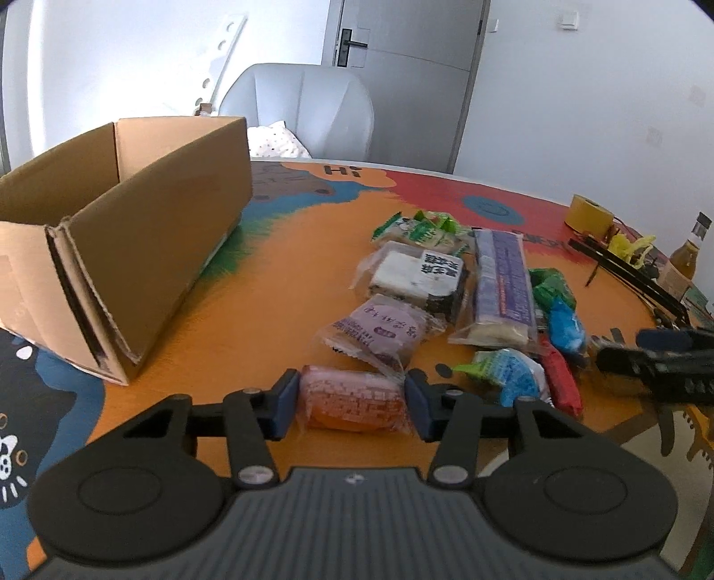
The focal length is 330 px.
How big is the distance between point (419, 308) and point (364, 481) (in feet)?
0.541

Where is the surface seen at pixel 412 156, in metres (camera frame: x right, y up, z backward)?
(0.360, 0.875, -1.886)

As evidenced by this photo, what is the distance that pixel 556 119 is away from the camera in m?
0.944

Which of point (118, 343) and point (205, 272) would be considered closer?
point (118, 343)

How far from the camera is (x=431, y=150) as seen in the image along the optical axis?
1.864 metres

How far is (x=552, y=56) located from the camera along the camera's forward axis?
2.874ft

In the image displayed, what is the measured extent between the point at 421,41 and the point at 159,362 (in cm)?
200.9

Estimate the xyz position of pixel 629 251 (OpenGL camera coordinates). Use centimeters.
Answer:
(39.6, 6.8, -35.0)

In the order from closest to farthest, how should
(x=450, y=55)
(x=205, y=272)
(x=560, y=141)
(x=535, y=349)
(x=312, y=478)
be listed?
(x=312, y=478) → (x=535, y=349) → (x=205, y=272) → (x=560, y=141) → (x=450, y=55)

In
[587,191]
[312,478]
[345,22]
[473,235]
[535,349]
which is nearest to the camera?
[312,478]

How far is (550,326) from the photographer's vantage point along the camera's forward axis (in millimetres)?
206

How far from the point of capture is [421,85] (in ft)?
5.254

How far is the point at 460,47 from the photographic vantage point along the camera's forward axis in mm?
1437

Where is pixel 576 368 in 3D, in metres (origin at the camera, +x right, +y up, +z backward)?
(0.155, -0.048, -0.189)

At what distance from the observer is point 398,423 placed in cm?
14.2

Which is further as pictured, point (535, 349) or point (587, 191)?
point (587, 191)

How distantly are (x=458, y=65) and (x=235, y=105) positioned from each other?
1.418 metres

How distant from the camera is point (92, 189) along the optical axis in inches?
9.22

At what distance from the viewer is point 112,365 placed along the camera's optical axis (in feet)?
0.431

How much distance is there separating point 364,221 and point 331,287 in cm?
11.8

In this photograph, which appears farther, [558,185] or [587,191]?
[558,185]

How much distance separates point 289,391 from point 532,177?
1375mm

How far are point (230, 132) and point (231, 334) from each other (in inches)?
5.85
